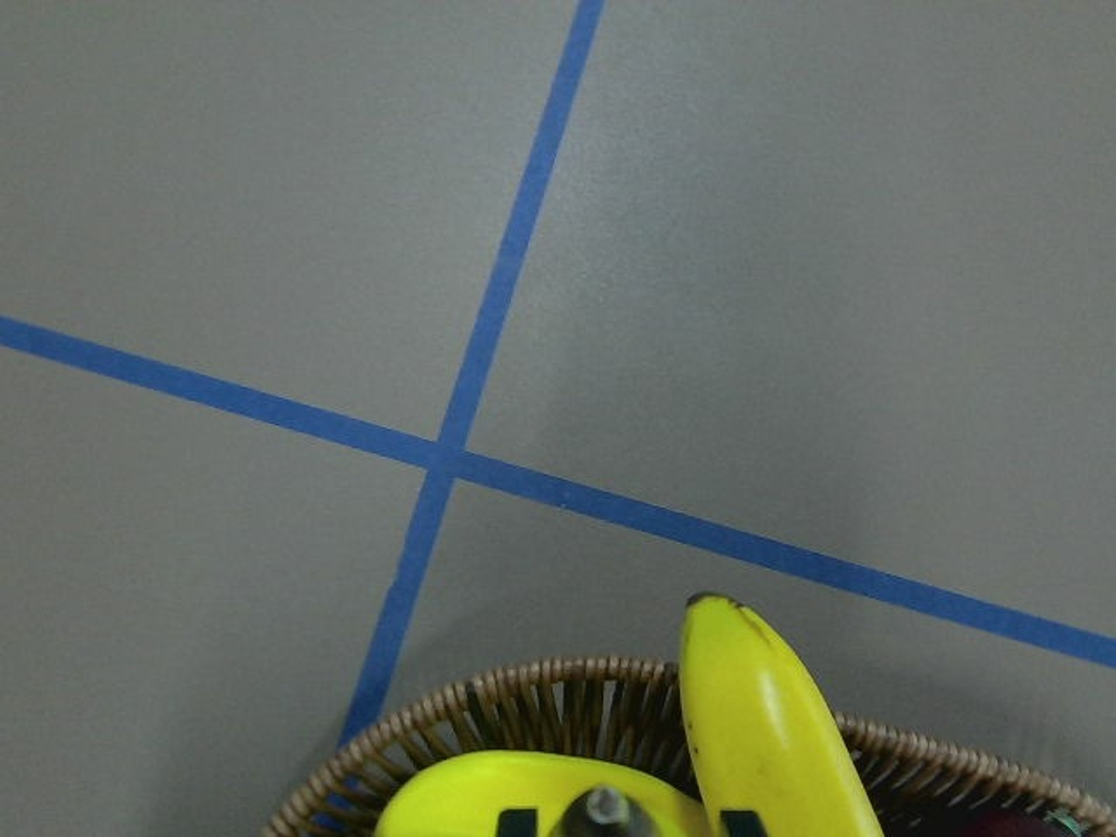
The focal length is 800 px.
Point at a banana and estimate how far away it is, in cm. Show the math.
Pixel: (773, 766)
Edges: (688, 744), (826, 705)
Apparent size = √((826 - 688)² + (744 - 705)²) = 143 px
Physical size ≈ 3.4 cm
Depth = focal length · physical size / apparent size = 800 · 3.4 / 143 = 19.0 cm
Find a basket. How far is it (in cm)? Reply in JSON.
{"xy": [598, 707], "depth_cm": 24.3}
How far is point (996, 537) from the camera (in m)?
0.293
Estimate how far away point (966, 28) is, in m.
0.347
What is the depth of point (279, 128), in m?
0.311
